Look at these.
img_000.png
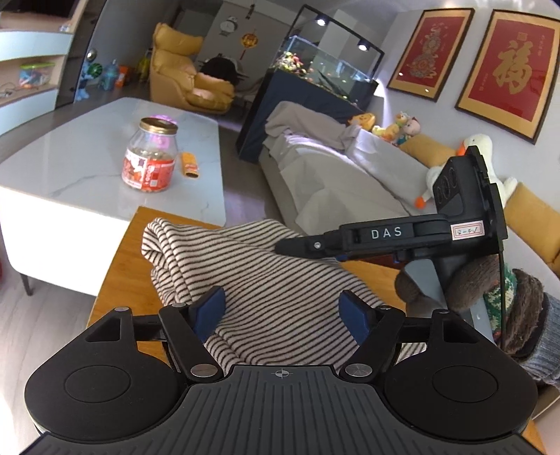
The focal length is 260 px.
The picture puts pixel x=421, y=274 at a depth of 6.2 inches.
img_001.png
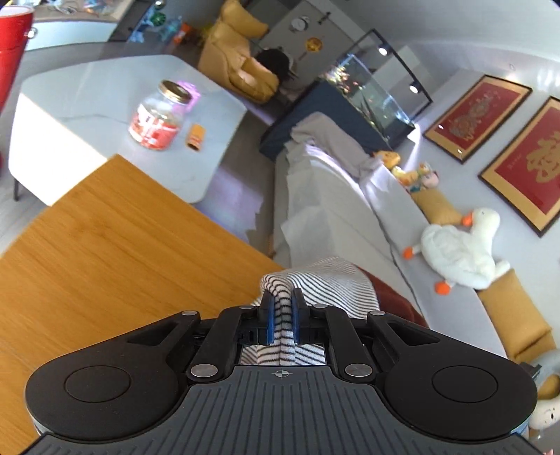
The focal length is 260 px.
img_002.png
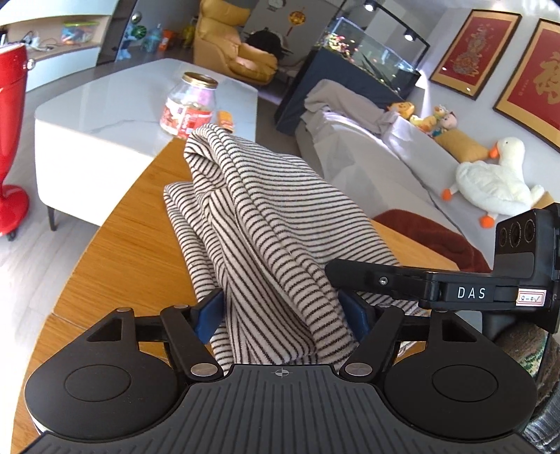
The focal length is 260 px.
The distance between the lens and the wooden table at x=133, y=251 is 6.4 inches.
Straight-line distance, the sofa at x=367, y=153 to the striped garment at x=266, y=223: 47.3 inches.
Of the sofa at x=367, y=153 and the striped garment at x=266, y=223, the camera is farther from the sofa.
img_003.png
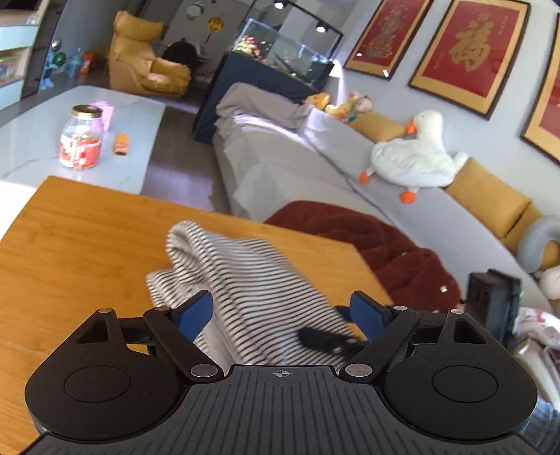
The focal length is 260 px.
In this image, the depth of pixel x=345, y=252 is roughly 19.8 inches.
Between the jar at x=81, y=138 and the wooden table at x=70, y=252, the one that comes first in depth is the wooden table.
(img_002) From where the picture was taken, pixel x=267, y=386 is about 2.1 inches away.
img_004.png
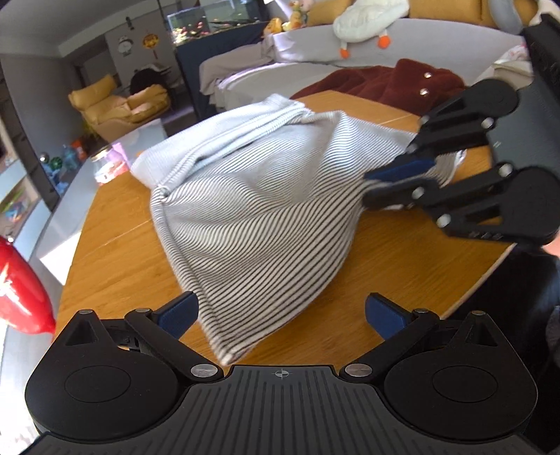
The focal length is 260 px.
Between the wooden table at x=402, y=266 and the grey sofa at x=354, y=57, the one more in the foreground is the wooden table.
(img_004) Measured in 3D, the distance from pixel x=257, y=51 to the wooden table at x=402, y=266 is 91.4 inches.
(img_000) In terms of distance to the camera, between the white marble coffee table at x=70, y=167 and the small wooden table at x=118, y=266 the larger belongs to the white marble coffee table.
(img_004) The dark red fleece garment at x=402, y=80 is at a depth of 18.0 inches.
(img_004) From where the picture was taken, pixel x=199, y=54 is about 73.7 inches away.
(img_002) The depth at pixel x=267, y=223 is 5.3 inches.
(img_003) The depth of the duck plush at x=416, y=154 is 45.0 inches.
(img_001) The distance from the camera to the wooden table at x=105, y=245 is 7.9 inches.
